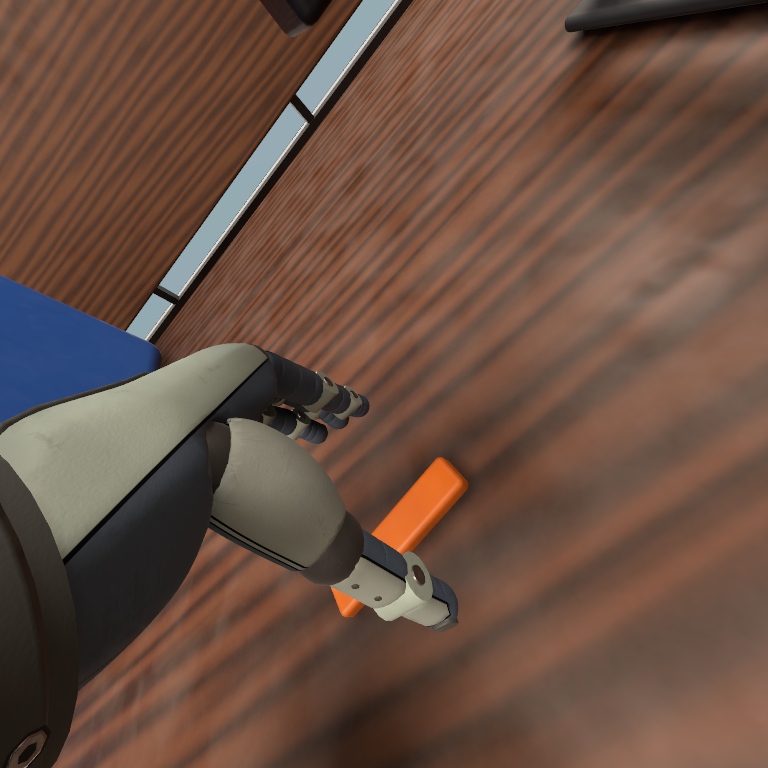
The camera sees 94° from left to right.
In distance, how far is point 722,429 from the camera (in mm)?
117

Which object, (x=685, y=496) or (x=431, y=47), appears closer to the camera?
(x=685, y=496)

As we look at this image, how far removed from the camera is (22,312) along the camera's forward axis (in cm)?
47.1

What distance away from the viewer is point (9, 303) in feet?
1.53

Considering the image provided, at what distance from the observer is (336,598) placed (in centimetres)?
17.5

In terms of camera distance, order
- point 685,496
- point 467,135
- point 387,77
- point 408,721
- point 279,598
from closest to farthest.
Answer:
point 685,496 → point 408,721 → point 279,598 → point 467,135 → point 387,77

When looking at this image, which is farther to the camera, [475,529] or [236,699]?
[236,699]

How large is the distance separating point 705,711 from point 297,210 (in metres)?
0.57

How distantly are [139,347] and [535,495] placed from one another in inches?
25.85

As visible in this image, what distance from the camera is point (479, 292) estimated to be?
0.21m

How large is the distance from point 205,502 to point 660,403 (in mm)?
152

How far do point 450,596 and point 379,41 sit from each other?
111.00 inches

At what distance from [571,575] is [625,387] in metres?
0.07

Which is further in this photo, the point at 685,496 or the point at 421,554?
the point at 421,554

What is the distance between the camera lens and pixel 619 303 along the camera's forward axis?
156 millimetres

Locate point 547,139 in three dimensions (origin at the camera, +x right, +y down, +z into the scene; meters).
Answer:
(0.107, -0.160, 0.230)

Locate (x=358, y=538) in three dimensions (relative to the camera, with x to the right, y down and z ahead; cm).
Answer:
(-0.7, 4.0, 9.1)

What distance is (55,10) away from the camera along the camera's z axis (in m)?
0.69

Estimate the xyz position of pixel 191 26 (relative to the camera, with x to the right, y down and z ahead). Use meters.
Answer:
(-0.421, -0.782, 0.771)

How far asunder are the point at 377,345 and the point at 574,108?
0.20 meters

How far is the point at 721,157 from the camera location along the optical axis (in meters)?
0.15

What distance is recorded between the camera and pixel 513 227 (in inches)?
8.53

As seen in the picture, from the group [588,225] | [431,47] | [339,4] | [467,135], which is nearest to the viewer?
[588,225]
